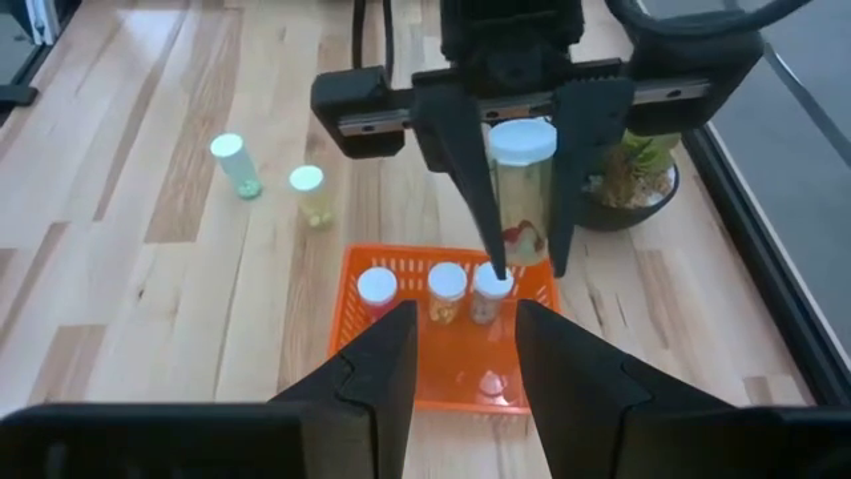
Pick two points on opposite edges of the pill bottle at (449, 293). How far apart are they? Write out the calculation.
True span ~ 2.2 cm
Edges: (431, 293), (464, 293)
Span in pixels = 464 - 431 = 33 px
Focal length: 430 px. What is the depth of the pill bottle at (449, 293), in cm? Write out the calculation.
Depth = focal length * true span / span in pixels = 430 * 2.2 / 33 = 28.7 cm
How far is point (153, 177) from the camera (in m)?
0.417
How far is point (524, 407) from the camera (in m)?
0.266
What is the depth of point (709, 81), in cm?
18.3
